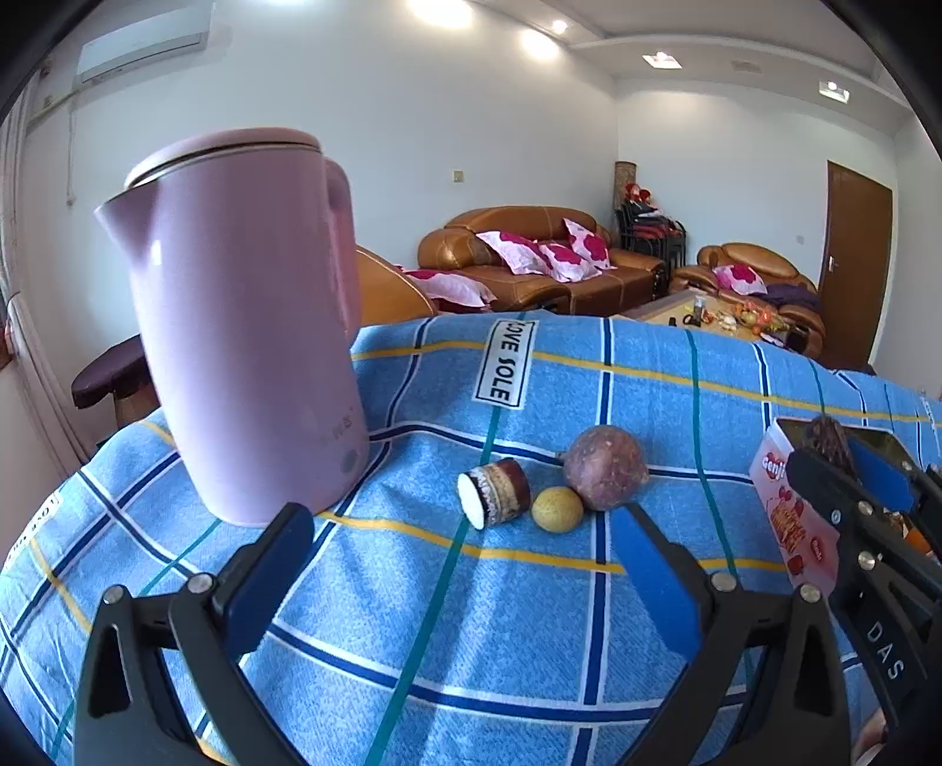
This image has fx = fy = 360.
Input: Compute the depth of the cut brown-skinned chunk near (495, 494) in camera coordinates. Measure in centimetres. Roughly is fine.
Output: About 18 cm.
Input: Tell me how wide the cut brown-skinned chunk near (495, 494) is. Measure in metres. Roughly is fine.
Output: About 0.04 m.
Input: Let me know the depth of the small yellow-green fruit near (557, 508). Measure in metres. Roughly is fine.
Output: About 0.18 m.
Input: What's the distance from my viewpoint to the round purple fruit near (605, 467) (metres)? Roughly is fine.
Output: About 0.17 m.
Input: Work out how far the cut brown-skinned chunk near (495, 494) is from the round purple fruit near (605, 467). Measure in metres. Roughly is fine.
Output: About 0.06 m.
